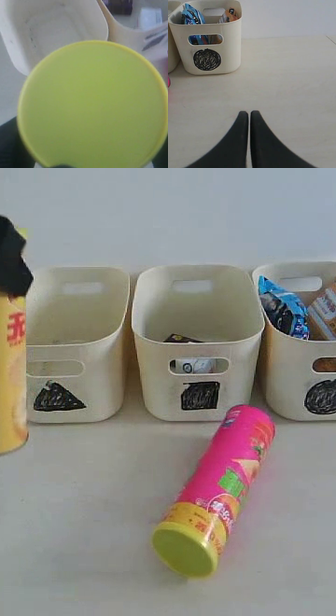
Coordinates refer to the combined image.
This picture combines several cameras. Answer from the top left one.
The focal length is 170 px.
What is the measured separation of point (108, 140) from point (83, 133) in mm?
11

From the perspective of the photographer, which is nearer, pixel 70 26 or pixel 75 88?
pixel 75 88

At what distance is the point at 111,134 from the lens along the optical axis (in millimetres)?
71

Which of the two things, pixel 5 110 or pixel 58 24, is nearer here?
pixel 5 110

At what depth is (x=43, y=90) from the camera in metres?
0.081

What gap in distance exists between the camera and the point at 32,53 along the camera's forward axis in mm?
457

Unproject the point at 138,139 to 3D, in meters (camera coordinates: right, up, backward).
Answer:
(0.022, -0.022, -0.070)

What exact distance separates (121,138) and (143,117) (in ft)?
0.042

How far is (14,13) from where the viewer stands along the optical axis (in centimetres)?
41.7

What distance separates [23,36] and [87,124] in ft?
1.448

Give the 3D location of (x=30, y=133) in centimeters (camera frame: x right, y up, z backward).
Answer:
(-2.2, -2.1, -7.5)

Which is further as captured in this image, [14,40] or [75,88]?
[14,40]

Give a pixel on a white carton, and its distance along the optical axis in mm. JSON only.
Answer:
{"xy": [149, 17], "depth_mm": 372}

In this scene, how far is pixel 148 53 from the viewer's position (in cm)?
44.1

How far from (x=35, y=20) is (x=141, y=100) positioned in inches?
18.83

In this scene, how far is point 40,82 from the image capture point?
0.272 feet

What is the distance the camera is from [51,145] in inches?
2.64

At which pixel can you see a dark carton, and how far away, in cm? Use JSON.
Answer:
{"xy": [119, 6], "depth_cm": 44.0}

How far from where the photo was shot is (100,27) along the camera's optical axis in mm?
312
